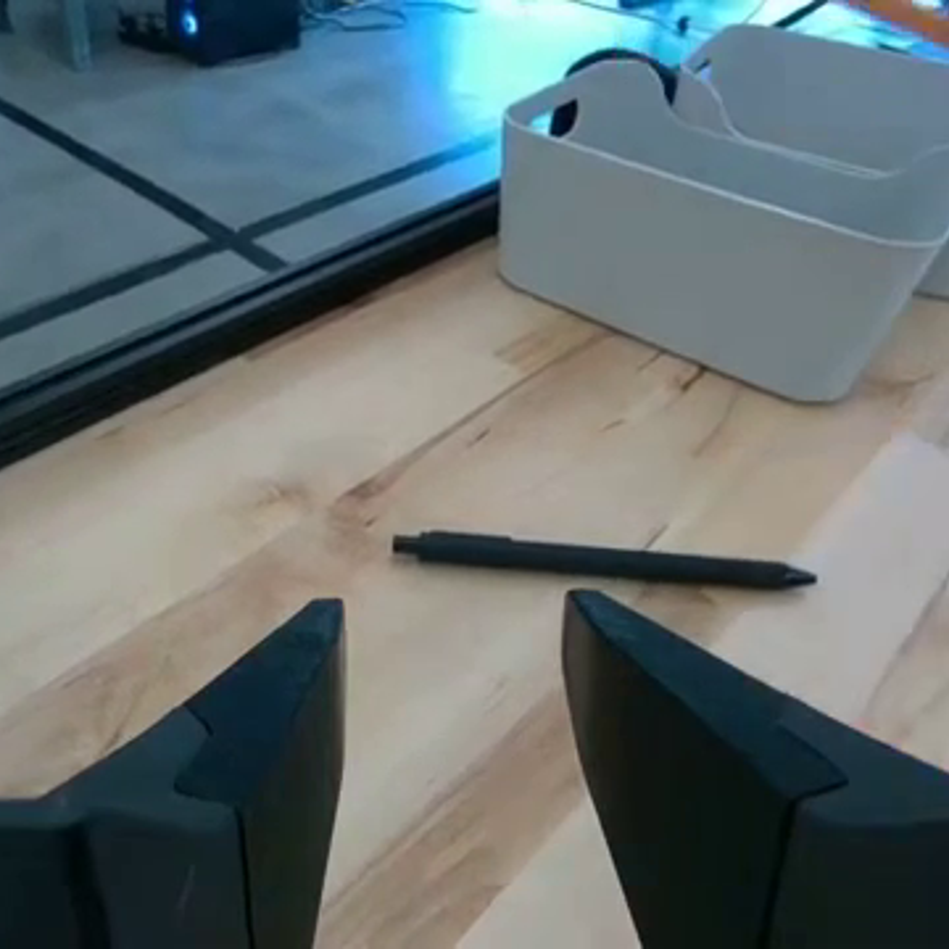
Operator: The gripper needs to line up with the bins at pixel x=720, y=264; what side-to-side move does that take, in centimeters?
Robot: 13.4 cm right
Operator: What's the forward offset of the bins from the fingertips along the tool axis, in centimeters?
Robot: 26.8 cm
